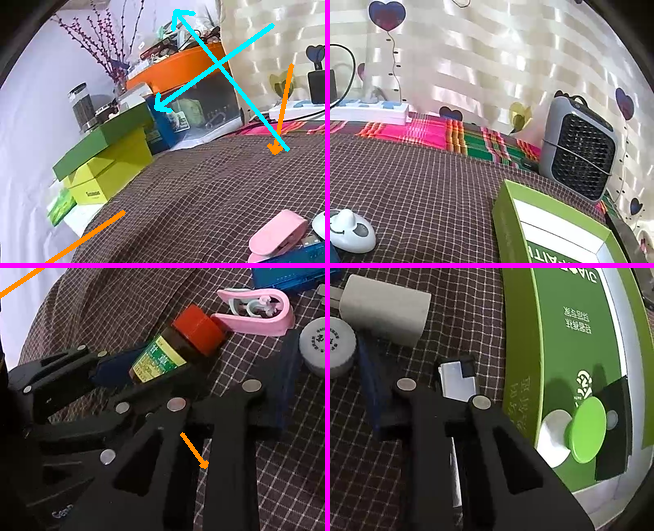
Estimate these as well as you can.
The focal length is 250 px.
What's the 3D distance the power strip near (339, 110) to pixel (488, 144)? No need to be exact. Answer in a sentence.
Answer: The vector from the power strip near (339, 110) to pixel (488, 144) has a length of 246 millimeters.
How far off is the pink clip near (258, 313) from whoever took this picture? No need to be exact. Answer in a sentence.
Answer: The pink clip near (258, 313) is at a depth of 134 millimeters.
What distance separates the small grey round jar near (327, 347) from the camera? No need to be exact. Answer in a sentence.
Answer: Along the camera's viewing axis, the small grey round jar near (327, 347) is 109 millimeters out.
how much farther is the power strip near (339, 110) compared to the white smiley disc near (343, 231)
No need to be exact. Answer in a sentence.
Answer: The power strip near (339, 110) sits deeper in the scene than the white smiley disc near (343, 231), by 200 millimeters.
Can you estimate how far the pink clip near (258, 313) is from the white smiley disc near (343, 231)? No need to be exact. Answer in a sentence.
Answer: The distance of the white smiley disc near (343, 231) from the pink clip near (258, 313) is about 71 millimeters.
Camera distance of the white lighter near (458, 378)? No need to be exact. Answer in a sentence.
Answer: The range from the camera to the white lighter near (458, 378) is 98 millimeters.
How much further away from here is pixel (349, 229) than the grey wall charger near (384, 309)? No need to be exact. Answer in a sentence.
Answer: From the viewpoint, pixel (349, 229) is farther than the grey wall charger near (384, 309) by approximately 51 millimeters.
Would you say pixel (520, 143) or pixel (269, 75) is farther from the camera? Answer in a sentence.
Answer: Of the two, pixel (520, 143) and pixel (269, 75), the farther is pixel (269, 75).
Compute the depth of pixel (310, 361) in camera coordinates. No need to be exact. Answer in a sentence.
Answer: In this image, the depth of pixel (310, 361) is roughly 106 millimeters.
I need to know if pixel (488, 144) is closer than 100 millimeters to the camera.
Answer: no
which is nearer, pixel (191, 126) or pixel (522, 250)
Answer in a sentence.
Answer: Of pixel (191, 126) and pixel (522, 250), the camera is closer to pixel (522, 250).
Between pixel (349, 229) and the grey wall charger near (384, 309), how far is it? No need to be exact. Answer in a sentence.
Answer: Measured in 3D, the distance from the grey wall charger near (384, 309) to pixel (349, 229) is 67 millimeters.
